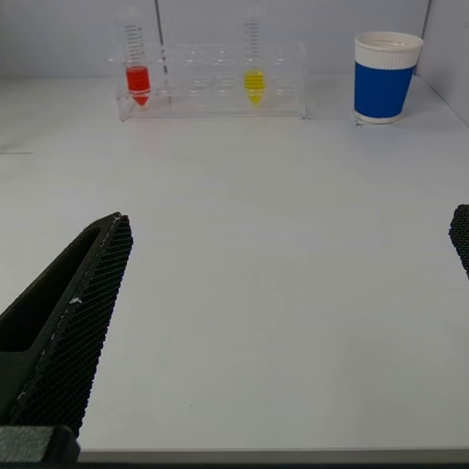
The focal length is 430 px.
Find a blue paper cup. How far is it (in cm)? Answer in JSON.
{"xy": [387, 51], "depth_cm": 45.5}
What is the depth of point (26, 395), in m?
0.070
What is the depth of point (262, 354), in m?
0.254
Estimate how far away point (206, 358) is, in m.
0.252
